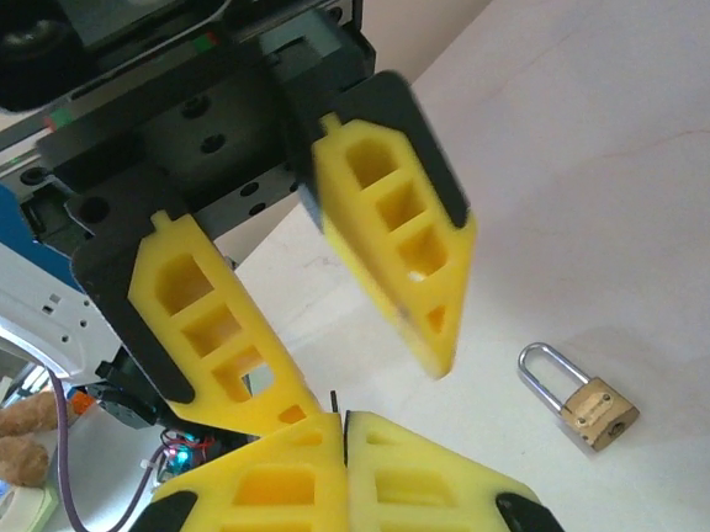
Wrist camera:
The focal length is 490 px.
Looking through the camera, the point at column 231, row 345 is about 10.3 cm away.
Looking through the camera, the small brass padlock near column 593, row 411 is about 25.0 cm away.
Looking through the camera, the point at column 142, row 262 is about 9.9 cm away.
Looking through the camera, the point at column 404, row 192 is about 11.3 cm away.
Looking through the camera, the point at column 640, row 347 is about 26.6 cm away.
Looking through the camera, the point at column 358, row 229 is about 11.3 cm away.
